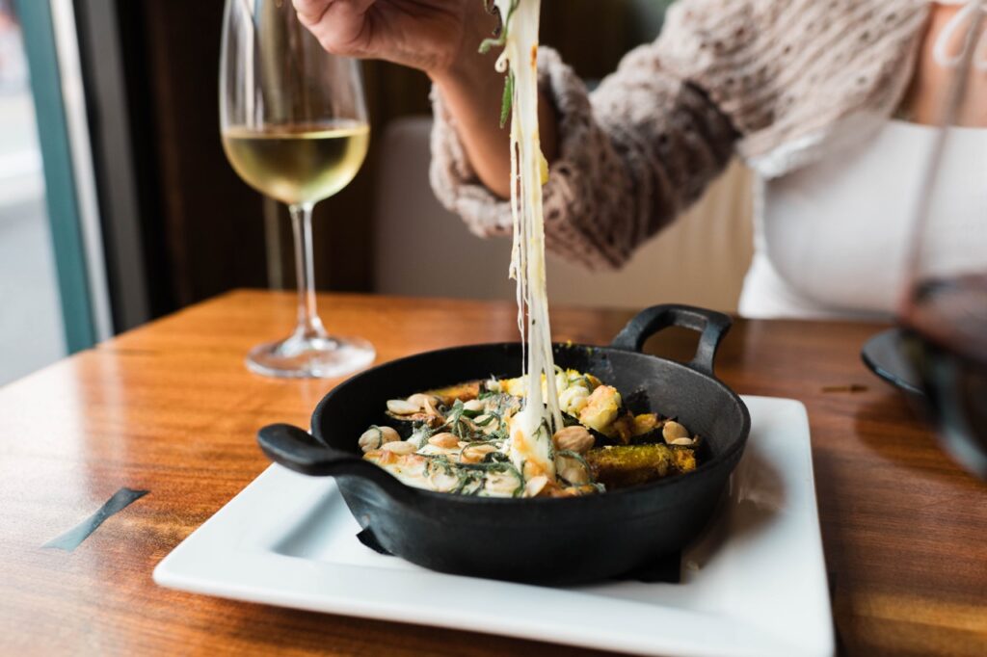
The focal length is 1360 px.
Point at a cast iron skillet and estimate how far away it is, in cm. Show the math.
Location: (534, 523)
Endpoints: (274, 459), (743, 440)
Size in pixels = sqrt((743 - 274)^2 + (459 - 440)^2) = 469 px
True size: about 17.3 cm
Distance = focal length * true size / size in pixels = 1360 * 17.3 / 469 = 50.2 cm
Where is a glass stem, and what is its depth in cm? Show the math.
Location: (305, 274)
Endpoints: (300, 203), (310, 338)
Size in pixels = sqrt((310 - 300)^2 + (338 - 203)^2) = 135 px
True size: about 8.2 cm
Distance = focal length * true size / size in pixels = 1360 * 8.2 / 135 = 82.6 cm
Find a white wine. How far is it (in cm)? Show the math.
Location: (298, 159)
Endpoints: (230, 161), (365, 156)
Size in pixels = sqrt((365 - 230)^2 + (161 - 156)^2) = 135 px
True size: about 7.8 cm
Distance = focal length * true size / size in pixels = 1360 * 7.8 / 135 = 78.6 cm
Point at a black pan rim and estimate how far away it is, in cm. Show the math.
Location: (546, 501)
Endpoints: (310, 421), (745, 442)
Size in pixels = sqrt((745 - 310)^2 + (442 - 421)^2) = 436 px
True size: about 15.6 cm
Distance = focal length * true size / size in pixels = 1360 * 15.6 / 436 = 48.7 cm
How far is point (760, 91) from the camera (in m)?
1.004
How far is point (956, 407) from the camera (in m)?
0.383
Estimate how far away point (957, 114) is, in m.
0.373
